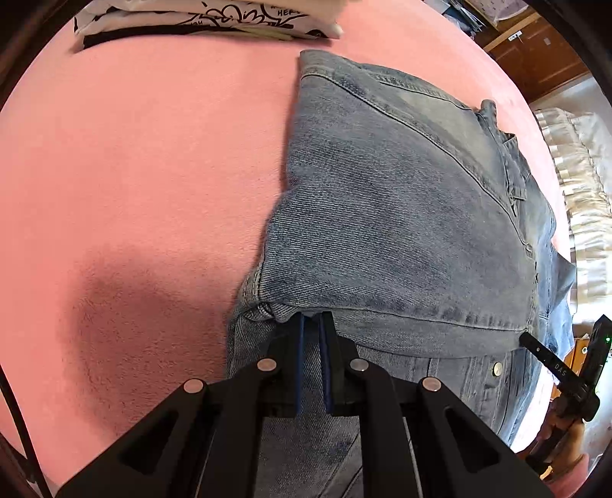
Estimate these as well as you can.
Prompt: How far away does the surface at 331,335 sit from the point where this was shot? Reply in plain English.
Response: The surface at 331,335 sits 0.099 m from the camera.

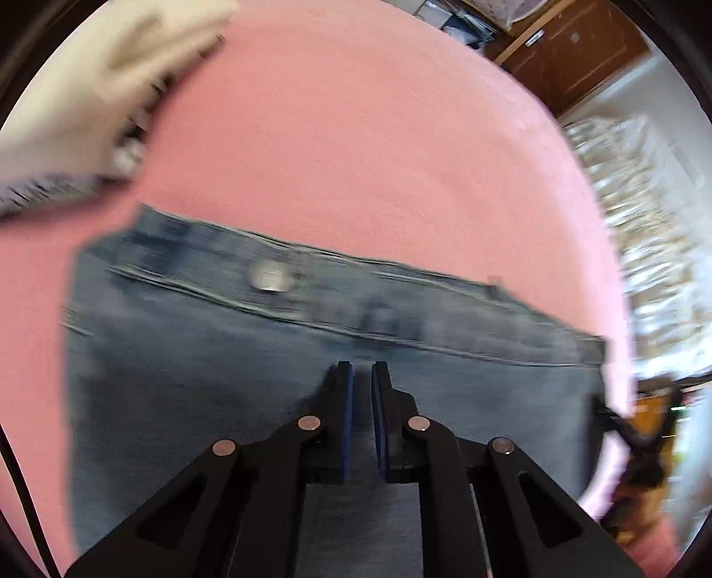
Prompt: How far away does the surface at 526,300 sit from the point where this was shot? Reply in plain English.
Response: The surface at 526,300 sits 0.186 m from the camera.

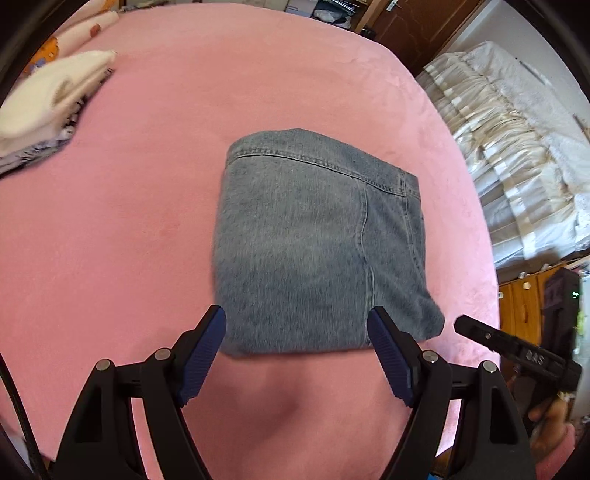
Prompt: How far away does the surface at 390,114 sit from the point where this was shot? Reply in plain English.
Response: The surface at 390,114 sits 0.393 m from the camera.

